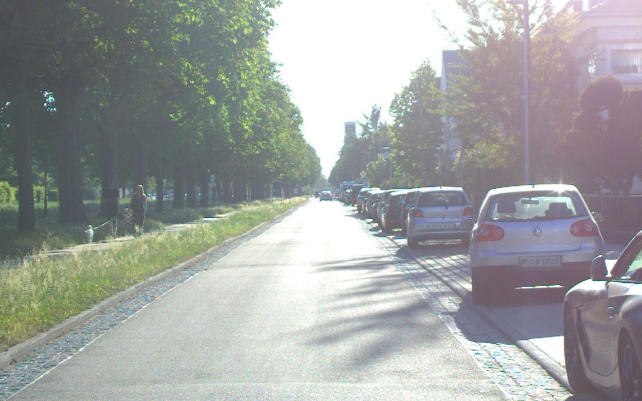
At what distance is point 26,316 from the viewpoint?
18296mm

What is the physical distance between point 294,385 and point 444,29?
4592cm

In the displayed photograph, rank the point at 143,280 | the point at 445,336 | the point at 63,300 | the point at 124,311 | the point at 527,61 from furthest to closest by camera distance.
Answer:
1. the point at 527,61
2. the point at 143,280
3. the point at 124,311
4. the point at 63,300
5. the point at 445,336

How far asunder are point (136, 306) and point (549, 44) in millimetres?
35438

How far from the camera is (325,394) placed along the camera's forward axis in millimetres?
12476

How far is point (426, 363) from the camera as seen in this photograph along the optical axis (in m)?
14.8

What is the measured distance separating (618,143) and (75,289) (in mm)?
23399

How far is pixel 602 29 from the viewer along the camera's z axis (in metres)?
58.3

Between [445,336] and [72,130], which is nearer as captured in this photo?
[445,336]

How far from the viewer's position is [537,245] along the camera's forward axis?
20870mm

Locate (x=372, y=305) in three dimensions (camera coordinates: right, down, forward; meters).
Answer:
(0.67, 1.35, 21.62)

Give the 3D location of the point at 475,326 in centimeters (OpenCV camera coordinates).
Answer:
(173, 141, 1866)

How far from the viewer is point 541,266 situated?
2099cm

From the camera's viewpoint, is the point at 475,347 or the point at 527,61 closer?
the point at 475,347

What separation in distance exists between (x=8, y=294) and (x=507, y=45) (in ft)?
131

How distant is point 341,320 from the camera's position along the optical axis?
756 inches

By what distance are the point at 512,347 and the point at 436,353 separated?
42.0 inches

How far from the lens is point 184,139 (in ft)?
259

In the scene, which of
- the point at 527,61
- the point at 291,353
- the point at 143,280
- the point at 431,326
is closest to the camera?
the point at 291,353

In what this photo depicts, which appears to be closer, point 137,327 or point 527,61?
point 137,327

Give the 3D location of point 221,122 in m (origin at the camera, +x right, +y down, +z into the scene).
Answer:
(-4.67, -3.64, 78.12)

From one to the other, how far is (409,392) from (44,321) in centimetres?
626

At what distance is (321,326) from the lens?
729 inches
